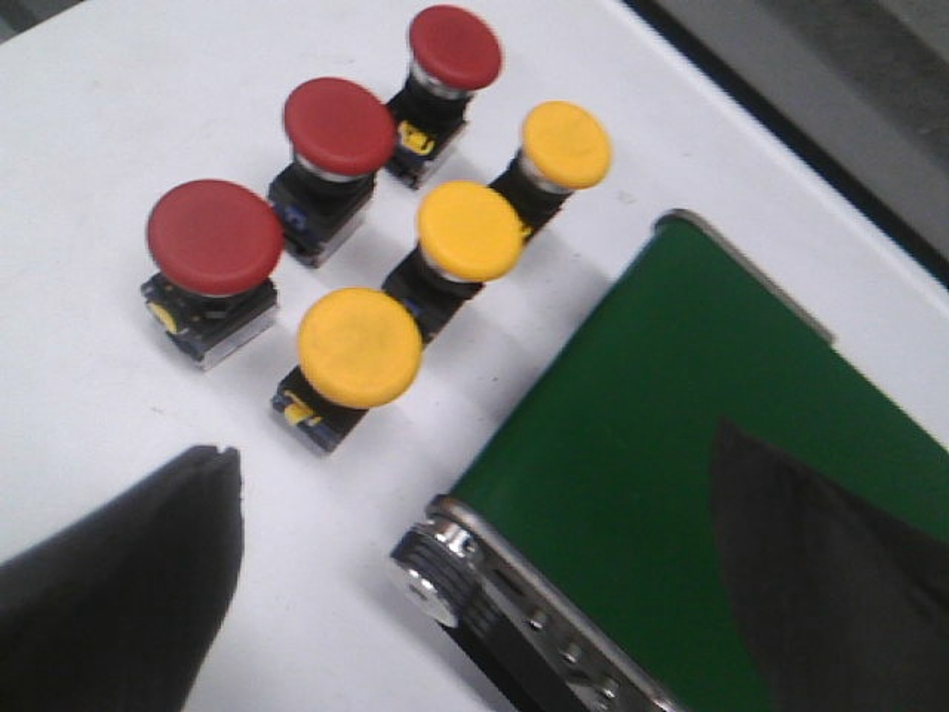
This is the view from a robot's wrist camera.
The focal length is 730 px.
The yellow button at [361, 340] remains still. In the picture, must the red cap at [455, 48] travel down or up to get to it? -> down
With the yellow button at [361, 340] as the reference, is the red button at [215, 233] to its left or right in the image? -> left
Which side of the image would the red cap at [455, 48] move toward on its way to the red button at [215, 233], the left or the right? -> left
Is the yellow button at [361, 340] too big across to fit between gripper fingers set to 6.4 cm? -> nope
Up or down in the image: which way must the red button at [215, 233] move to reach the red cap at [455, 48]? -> up
